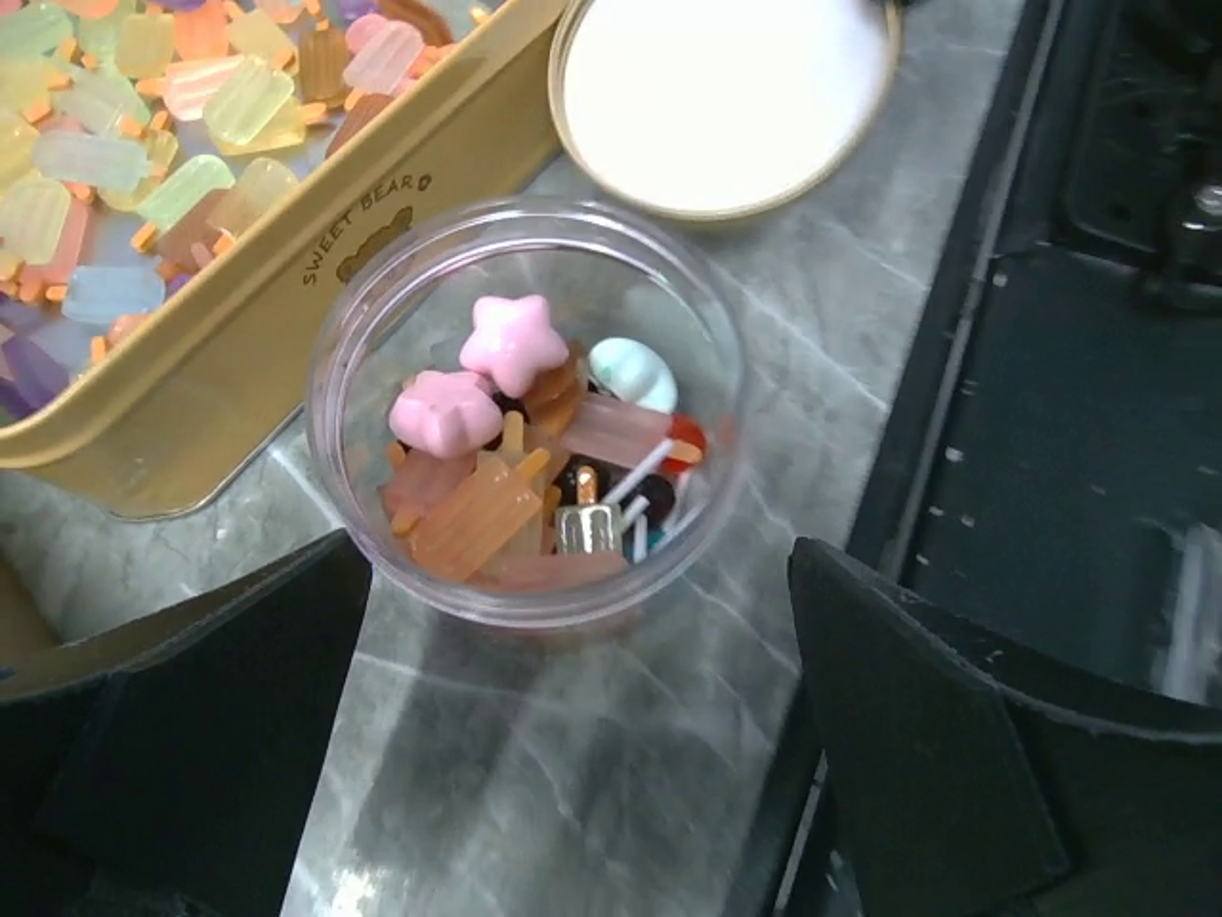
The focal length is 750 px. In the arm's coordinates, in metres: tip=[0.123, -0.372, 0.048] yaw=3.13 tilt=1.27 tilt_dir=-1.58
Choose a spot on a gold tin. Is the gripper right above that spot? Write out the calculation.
Gold tin: pixel (167, 419)
Going straight down, the gripper lands at: (580, 566)
Offset right in the picture ≈ -0.092 m
Offset up in the picture ≈ 0.029 m
Picture right, in the arm's axes = (cos(yaw), sin(yaw)) = (cos(3.13), sin(3.13)) = (-1.000, 0.012)
Picture up, in the arm's axes = (-sin(yaw), cos(yaw)) = (-0.012, -1.000)
Move = offset right × picture right + offset up × picture up = -0.092 × (-1.000, 0.012) + 0.029 × (-0.012, -1.000) = (0.092, -0.030) m
Goal = tip + move = (0.123, -0.372) + (0.092, -0.030) = (0.215, -0.402) m
Length of the move = √(0.092² + (-0.030)²) = 0.097 m
Lined up (within 0.02 m)? 0.097 ≥ 0.02, so no
